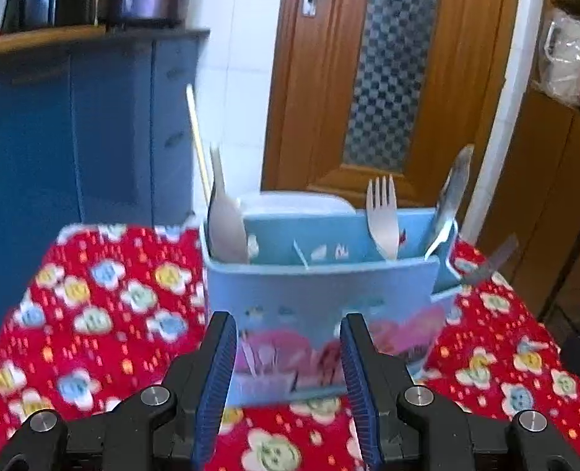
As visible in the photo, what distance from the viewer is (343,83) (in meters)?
1.288

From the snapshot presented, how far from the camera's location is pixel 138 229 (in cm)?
44.7

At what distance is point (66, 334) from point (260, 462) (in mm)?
211

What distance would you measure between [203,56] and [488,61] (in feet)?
3.521

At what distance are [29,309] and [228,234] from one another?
0.892ft

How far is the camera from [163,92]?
1074mm

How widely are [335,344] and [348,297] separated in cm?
3.9

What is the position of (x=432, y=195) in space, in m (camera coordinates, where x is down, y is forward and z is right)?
(-0.161, 1.471, 0.576)

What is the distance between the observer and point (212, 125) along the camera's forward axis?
144.2 centimetres

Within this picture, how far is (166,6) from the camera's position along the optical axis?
0.983 m

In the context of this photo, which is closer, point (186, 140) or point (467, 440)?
point (467, 440)

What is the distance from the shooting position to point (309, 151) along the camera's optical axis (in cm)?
142.8

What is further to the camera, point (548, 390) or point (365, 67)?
point (365, 67)

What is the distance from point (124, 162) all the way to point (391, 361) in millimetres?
980

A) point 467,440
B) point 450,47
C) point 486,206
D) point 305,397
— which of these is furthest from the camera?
point 486,206

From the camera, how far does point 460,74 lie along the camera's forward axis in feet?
4.021

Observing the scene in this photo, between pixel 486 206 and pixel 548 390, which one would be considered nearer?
pixel 548 390

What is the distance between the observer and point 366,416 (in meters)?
0.076

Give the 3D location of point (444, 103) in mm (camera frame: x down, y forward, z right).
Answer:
(-489, 1287, 578)

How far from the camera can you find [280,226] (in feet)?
0.863

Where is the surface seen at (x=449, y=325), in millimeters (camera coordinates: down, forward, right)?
(99, 383, 172)

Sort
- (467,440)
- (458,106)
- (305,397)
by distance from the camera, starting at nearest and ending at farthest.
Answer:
(467,440) < (305,397) < (458,106)

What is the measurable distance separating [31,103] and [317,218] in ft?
1.855
